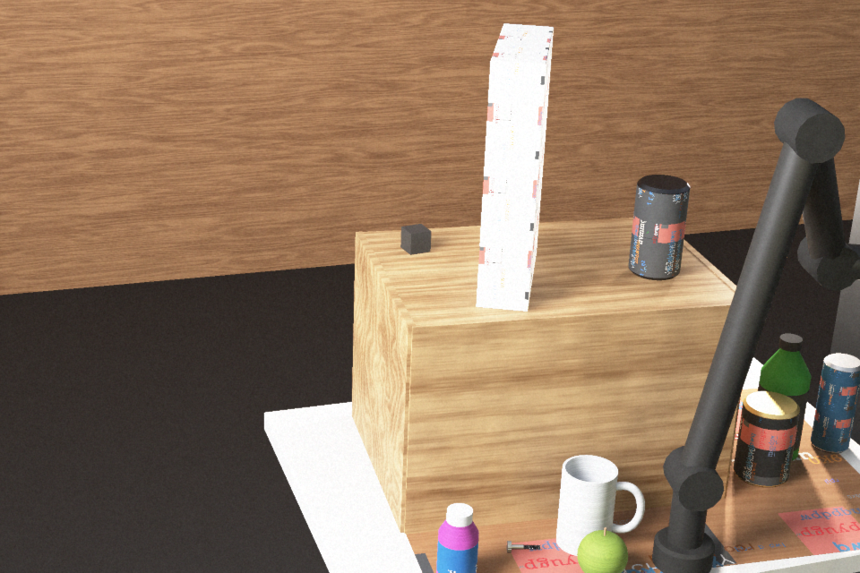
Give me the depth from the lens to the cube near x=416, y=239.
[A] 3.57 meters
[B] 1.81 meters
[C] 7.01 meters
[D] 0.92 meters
[B]
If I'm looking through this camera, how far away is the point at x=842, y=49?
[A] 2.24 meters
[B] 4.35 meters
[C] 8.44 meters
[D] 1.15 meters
[B]
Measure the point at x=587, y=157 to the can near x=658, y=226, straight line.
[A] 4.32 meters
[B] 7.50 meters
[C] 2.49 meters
[C]
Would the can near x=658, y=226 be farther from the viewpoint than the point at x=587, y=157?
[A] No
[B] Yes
[A]
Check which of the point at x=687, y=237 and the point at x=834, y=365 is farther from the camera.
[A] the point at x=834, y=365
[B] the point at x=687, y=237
[B]
